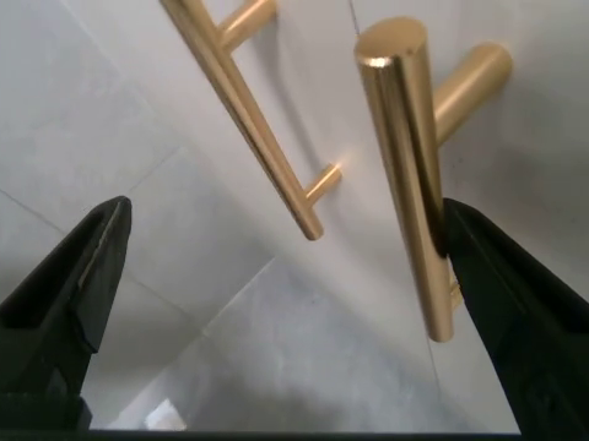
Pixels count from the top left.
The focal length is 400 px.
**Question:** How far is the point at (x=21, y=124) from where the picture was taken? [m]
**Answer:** 0.471 meters

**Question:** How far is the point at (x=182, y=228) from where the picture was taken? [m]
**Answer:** 0.701 meters

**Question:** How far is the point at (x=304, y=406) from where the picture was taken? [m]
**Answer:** 0.799 meters

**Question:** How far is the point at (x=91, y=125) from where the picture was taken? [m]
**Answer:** 0.521 meters

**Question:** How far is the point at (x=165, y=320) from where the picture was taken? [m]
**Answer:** 0.816 meters

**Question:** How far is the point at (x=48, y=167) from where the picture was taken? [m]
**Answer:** 0.520 meters

